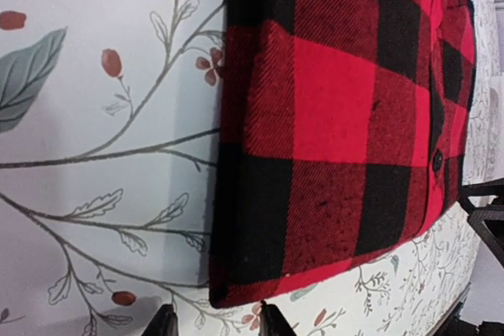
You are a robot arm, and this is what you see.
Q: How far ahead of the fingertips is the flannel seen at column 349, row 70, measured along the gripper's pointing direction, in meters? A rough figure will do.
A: Around 0.04 metres.
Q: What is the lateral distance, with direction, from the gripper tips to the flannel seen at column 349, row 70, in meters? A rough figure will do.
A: 0.05 metres to the right.
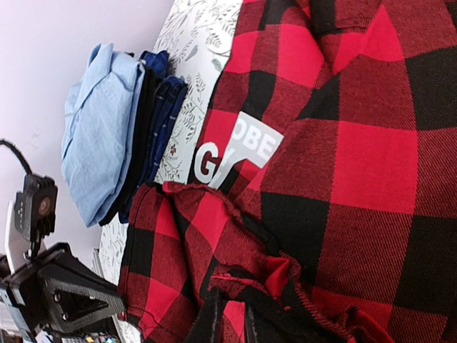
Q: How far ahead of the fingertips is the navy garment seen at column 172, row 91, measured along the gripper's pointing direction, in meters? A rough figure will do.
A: Around 0.23 metres.
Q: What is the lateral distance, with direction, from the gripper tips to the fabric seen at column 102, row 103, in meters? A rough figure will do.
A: 0.15 metres to the left.
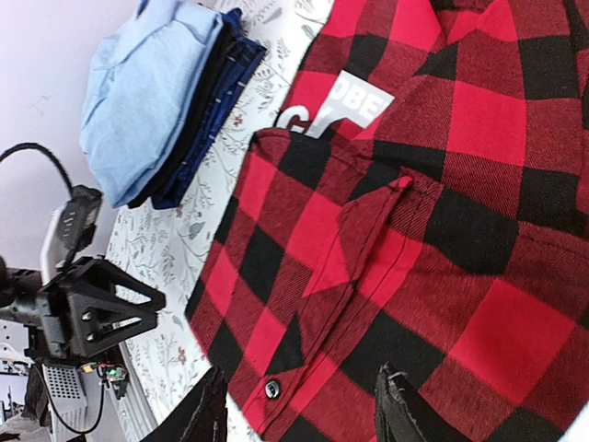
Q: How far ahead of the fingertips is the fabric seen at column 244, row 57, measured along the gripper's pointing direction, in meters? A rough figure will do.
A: Around 0.27 metres.
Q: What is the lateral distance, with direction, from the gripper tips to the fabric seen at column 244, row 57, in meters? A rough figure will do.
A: 0.05 metres to the left.
